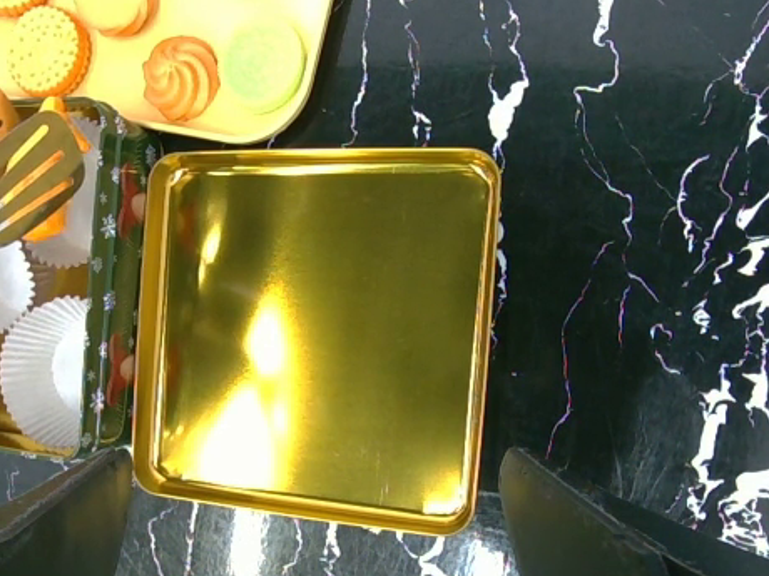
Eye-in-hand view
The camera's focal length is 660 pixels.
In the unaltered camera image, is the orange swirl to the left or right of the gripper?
left

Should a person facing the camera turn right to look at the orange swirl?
yes

